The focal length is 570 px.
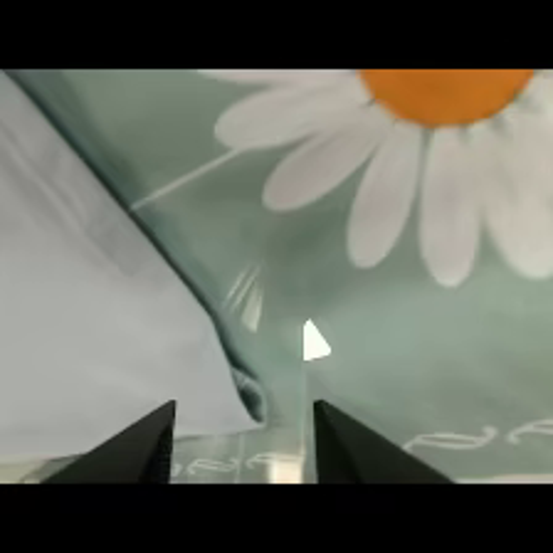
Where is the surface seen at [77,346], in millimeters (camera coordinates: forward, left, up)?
(248, 71, -17)

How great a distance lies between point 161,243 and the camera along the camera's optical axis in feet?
0.632

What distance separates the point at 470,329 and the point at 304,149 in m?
0.075

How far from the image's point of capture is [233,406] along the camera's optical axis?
0.781 ft

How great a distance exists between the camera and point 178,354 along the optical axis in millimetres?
228

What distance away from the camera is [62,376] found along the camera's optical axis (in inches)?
10.56

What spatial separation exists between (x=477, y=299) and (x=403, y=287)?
0.069 feet

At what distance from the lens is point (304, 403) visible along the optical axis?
0.726 ft

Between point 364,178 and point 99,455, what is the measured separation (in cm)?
10.1

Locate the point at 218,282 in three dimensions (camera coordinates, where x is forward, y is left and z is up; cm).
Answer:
(19.6, 0.7, 0.9)

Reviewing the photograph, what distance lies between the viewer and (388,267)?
0.168 meters

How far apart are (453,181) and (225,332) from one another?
0.098 meters

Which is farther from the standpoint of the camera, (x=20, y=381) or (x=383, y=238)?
(x=20, y=381)

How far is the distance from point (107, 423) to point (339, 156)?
0.189m

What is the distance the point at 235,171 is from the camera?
0.165 metres

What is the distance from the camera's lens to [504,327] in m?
0.168

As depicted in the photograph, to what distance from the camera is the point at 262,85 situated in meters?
0.143

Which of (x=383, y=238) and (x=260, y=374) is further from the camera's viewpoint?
(x=260, y=374)

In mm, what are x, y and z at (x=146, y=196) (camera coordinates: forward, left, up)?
(182, 30, 36)

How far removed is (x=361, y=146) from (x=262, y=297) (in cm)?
6.4
